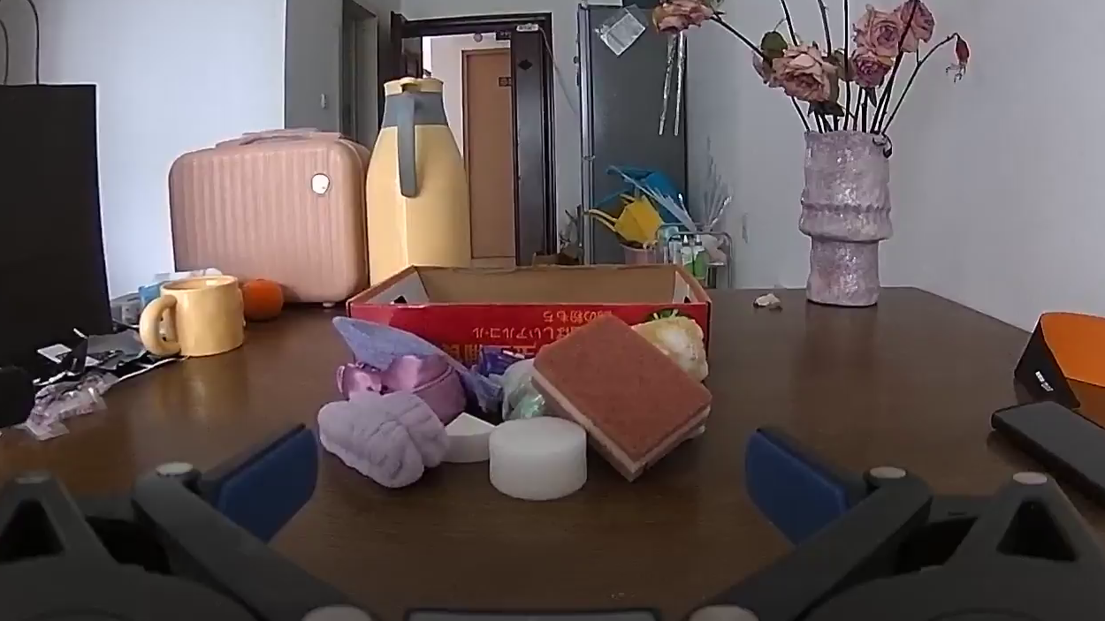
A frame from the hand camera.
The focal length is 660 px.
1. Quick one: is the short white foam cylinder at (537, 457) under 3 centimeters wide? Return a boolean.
False
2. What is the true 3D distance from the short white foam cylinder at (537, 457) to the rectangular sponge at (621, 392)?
6.8 centimeters
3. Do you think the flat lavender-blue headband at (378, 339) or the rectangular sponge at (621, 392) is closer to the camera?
The rectangular sponge
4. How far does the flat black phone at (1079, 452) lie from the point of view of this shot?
31.4 centimeters
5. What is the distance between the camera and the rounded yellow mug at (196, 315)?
65.7 centimeters
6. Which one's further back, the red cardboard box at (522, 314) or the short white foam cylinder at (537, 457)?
The red cardboard box
